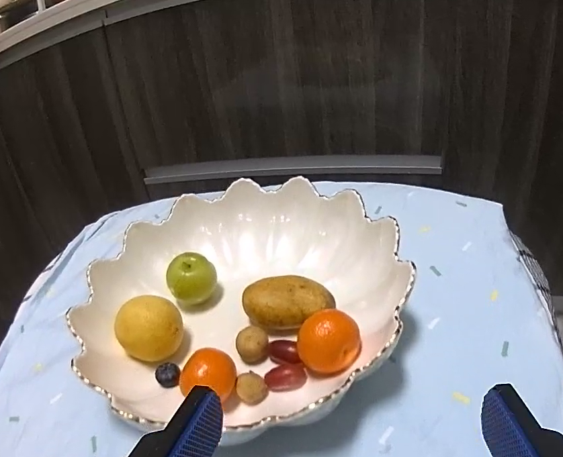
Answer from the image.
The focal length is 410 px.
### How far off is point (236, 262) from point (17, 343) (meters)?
About 0.263 m.

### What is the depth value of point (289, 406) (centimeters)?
About 27.6 cm.

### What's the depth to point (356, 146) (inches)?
About 27.9 in.

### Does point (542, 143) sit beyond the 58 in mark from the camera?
No.

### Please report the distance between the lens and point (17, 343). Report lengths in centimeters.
About 37.2 cm.

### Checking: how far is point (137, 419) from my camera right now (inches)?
About 8.6 in.

